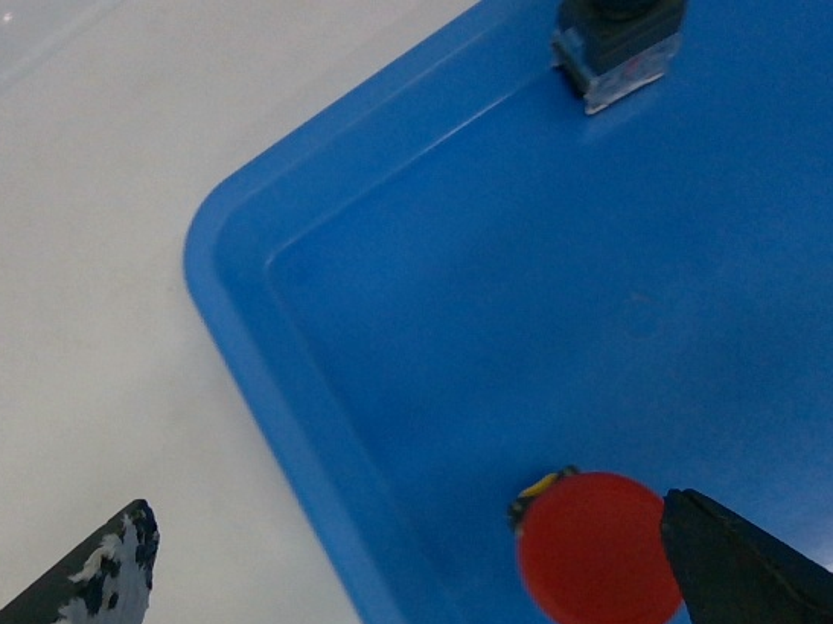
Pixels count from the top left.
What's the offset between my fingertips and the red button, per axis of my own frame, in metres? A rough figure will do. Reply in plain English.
Getting the fingertips onto the red button requires moving 0.05 meters to the right, 0.04 meters down and 0.02 meters forward.

